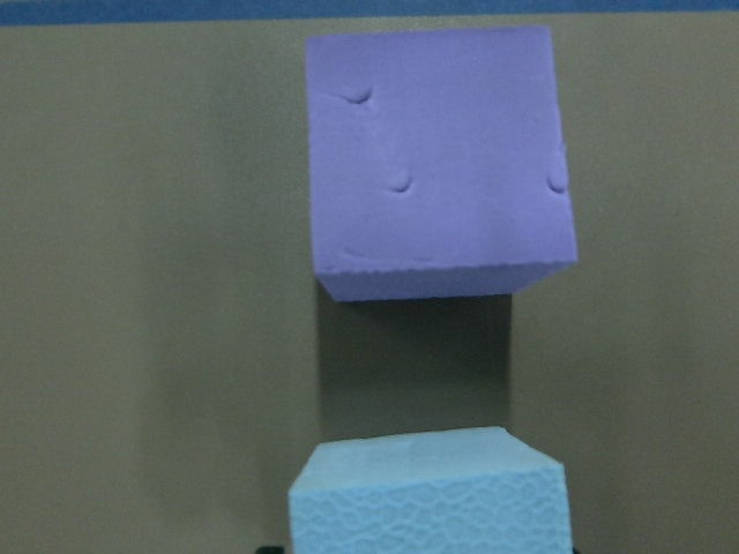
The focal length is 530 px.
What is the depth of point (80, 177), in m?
0.19
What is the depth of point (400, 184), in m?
0.13
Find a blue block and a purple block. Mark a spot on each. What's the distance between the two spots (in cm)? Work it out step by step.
Blue block: at (468, 491), depth ≈ 11.0 cm
Purple block: at (440, 199), depth ≈ 12.7 cm
Offset in the image plane ≈ 6.3 cm
Depth offset = 12.7 - 11.0 = 1.7 cm
Distance = √(offset in the image plane² + depth offset²) = √(6.3² + 1.7²) = 6.5 cm
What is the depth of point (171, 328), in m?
0.18
